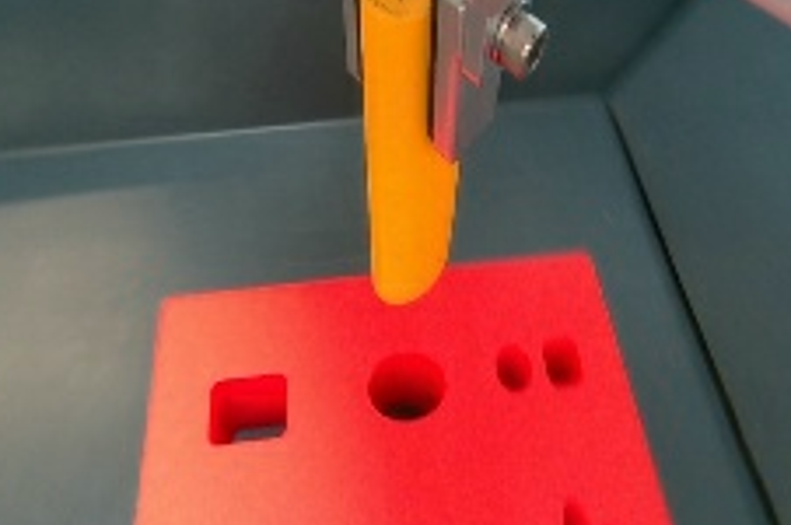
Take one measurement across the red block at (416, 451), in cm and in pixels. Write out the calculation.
True size: about 22.9 cm
Edges: (145, 451), (649, 451)
Size in the image = 649 - 145 = 504 px
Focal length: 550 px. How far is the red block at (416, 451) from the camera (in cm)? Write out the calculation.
Distance from the camera = focal length * true size / size in the image = 550 * 22.9 / 504 = 25.0 cm
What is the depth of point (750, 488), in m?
0.291
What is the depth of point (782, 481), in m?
0.280
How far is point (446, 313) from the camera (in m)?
0.280
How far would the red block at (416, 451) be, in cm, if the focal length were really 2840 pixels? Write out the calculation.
Distance from the camera = focal length * true size / size in the image = 2840 * 22.9 / 504 = 129.0 cm
